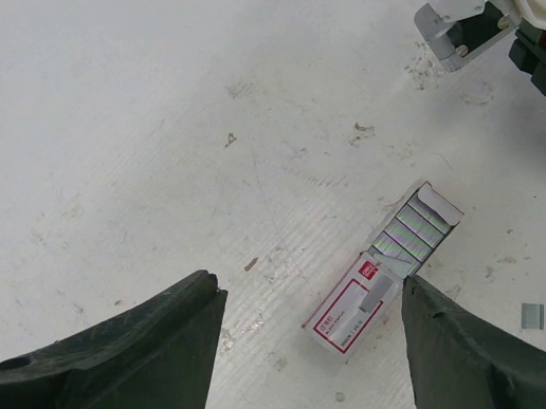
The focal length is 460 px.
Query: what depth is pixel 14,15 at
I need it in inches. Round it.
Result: It's about 15 inches away.
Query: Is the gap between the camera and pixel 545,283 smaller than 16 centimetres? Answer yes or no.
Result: No
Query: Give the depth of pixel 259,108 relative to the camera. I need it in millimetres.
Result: Looks like 346 millimetres.
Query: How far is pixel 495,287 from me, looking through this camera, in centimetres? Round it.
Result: It's roughly 30 centimetres from the lens.
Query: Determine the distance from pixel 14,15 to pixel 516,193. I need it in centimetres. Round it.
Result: About 40 centimetres apart.
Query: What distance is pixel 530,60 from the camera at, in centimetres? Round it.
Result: About 24 centimetres from the camera.
